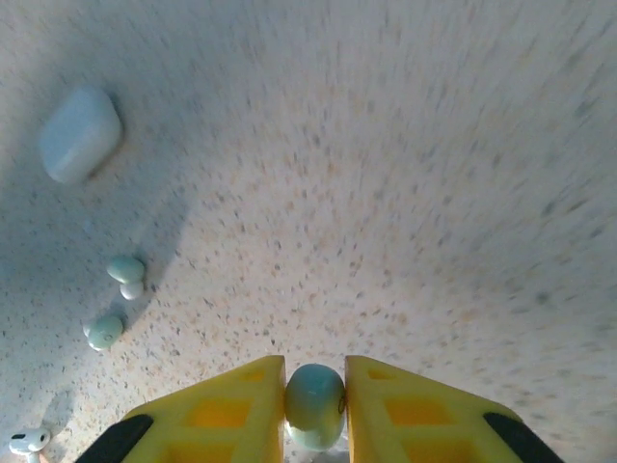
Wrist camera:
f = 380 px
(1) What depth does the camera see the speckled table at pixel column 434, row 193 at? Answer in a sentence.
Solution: In this image, the depth of the speckled table at pixel column 434, row 193 is roughly 15.1 centimeters.
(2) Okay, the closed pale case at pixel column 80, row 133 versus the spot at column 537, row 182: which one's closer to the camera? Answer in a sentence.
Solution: When the closed pale case at pixel column 80, row 133 and the spot at column 537, row 182 are compared by distance to the camera, the closer is the spot at column 537, row 182.
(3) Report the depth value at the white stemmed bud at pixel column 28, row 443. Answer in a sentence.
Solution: From the viewpoint of this photo, the white stemmed bud at pixel column 28, row 443 is 23.6 centimeters away.
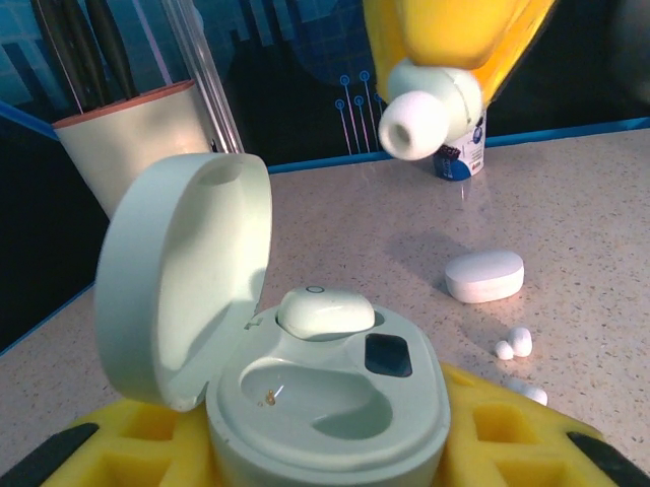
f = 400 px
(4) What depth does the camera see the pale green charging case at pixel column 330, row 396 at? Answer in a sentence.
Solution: In this image, the depth of the pale green charging case at pixel column 330, row 396 is roughly 6.6 centimeters.
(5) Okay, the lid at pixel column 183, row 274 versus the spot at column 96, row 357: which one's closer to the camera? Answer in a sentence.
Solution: When the lid at pixel column 183, row 274 and the spot at column 96, row 357 are compared by distance to the camera, the closer is the lid at pixel column 183, row 274.
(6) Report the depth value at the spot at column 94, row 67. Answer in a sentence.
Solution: From the viewpoint of this photo, the spot at column 94, row 67 is 41.6 centimeters away.
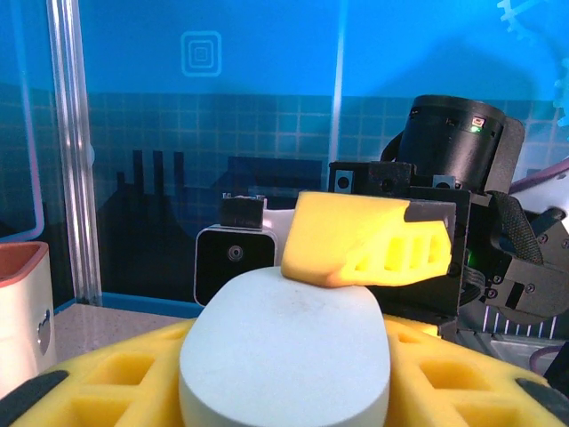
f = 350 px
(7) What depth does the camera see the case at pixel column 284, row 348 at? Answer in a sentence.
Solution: In this image, the depth of the case at pixel column 284, row 348 is roughly 6.5 centimeters.
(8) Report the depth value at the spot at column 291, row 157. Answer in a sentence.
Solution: From the viewpoint of this photo, the spot at column 291, row 157 is 62.1 centimeters away.
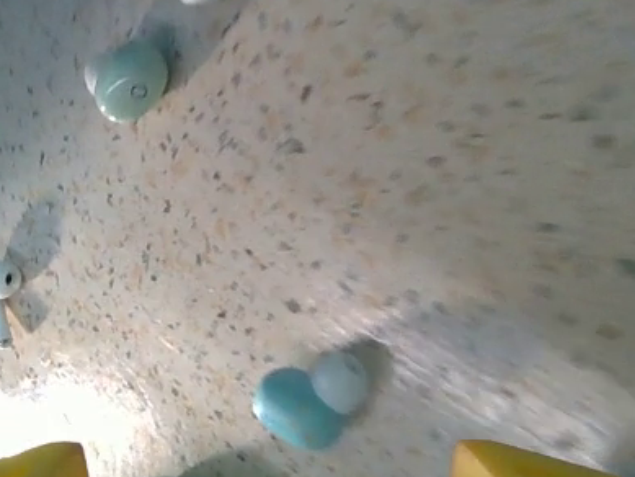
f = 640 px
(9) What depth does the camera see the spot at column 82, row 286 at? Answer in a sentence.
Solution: In this image, the depth of the spot at column 82, row 286 is roughly 19.5 centimeters.
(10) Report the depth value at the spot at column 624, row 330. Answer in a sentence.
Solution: From the viewpoint of this photo, the spot at column 624, row 330 is 11.1 centimeters away.
